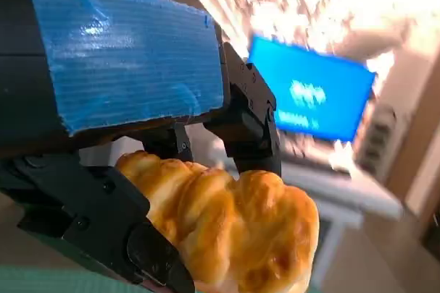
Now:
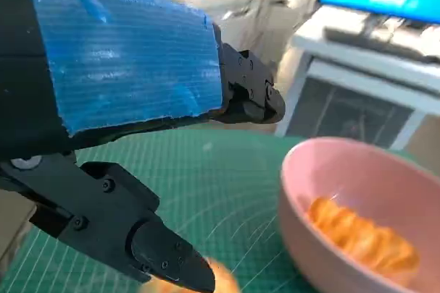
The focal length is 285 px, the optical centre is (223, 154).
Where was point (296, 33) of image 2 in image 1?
[213, 146]
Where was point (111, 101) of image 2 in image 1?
on the gripper
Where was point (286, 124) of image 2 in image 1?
hidden
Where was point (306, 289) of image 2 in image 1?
out of view
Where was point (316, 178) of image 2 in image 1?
out of view
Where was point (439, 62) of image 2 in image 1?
[347, 174]
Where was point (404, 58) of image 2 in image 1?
[316, 171]
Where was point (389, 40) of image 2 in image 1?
[302, 153]
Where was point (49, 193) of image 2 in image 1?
on the gripper
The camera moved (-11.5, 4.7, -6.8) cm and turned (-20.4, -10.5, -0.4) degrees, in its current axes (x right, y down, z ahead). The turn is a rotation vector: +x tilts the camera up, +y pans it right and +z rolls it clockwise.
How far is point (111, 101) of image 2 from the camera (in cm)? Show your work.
Same point in image 1: it moves with the camera, so can't triangulate
Depth ≈ 6.1 cm
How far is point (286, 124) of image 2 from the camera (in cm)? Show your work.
Same point in image 1: hidden, so can't triangulate
Depth ≈ 143.2 cm
